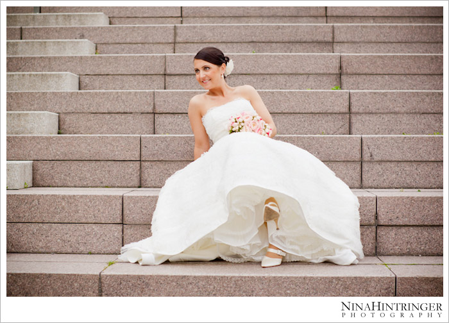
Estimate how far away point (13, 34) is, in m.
5.094
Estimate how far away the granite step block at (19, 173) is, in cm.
310.0
